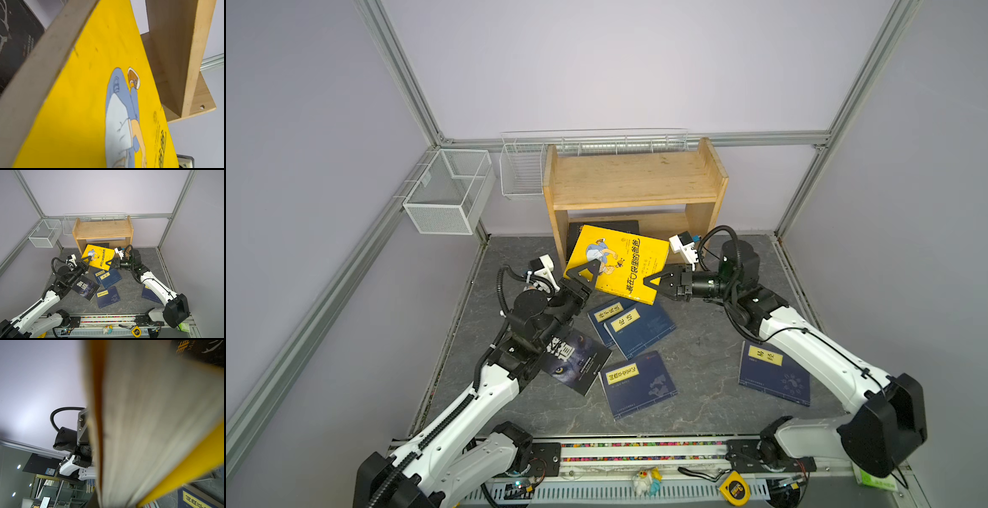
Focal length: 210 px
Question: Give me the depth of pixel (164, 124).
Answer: 199 mm or so.

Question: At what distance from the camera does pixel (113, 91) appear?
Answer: Looks like 104 mm.

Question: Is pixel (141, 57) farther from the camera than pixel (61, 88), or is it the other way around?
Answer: That would be pixel (141, 57).

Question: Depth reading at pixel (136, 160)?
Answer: 124 mm, roughly.

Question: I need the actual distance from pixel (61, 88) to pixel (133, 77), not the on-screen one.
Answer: That's roughly 71 mm.

